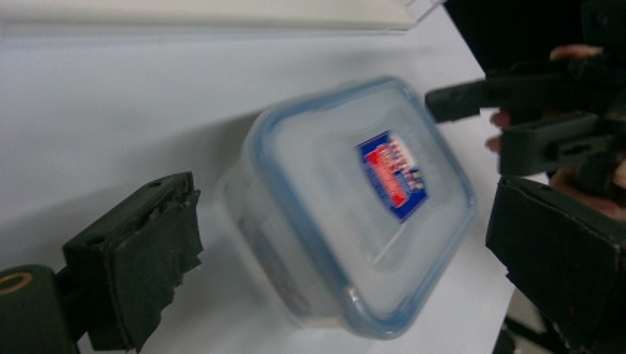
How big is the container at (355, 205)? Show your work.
Real size ≈ 9.1 cm
Edges: (290, 102), (418, 311)
Apparent size = √((418 - 290)² + (311 - 102)²) = 245 px
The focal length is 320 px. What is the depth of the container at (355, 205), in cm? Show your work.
Distance = focal length · real size / apparent size = 320 · 9.1 / 245 = 11.9 cm
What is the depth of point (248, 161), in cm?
10.6
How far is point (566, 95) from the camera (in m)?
0.193
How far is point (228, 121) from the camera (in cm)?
16.1
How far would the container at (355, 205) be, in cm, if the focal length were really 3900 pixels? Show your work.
Distance = focal length · real size / apparent size = 3900 · 9.1 / 245 = 144.9 cm
